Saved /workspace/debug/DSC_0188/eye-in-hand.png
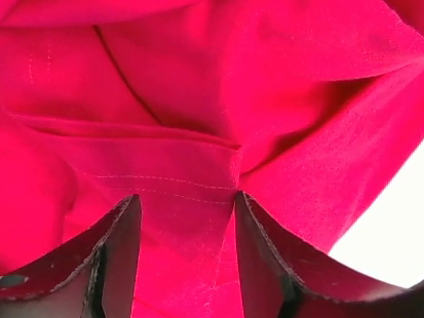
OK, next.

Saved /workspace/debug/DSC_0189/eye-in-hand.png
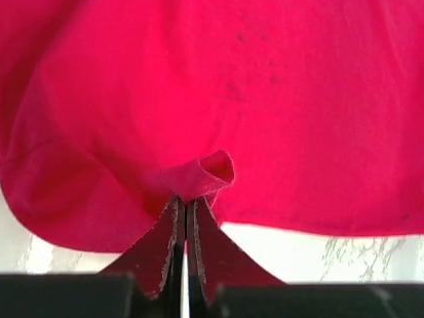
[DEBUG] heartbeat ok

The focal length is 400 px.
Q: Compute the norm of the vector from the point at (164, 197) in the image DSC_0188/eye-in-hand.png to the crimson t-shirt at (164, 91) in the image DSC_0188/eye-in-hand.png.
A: approximately 0.041 m
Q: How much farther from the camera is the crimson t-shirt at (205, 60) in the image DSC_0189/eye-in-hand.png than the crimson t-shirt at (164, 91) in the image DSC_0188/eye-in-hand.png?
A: 0.187 m
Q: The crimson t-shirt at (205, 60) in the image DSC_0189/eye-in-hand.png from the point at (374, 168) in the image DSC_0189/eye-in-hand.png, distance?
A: approximately 0.274 m
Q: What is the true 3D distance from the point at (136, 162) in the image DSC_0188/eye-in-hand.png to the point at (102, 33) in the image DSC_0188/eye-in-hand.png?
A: approximately 0.047 m
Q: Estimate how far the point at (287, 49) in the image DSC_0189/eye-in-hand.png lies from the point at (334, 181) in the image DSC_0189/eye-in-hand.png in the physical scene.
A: approximately 0.154 m
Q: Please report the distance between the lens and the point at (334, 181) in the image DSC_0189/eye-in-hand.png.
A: approximately 0.444 m
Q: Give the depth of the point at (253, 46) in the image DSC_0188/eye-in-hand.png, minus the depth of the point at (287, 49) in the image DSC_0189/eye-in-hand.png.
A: -0.265 m
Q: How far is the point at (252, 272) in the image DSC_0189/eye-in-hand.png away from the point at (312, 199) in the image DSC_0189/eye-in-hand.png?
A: approximately 0.358 m
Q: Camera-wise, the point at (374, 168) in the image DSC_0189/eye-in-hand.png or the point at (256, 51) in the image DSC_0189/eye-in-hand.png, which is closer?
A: the point at (256, 51) in the image DSC_0189/eye-in-hand.png
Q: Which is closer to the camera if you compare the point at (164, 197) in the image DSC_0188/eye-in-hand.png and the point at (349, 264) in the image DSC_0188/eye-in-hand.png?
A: the point at (164, 197) in the image DSC_0188/eye-in-hand.png
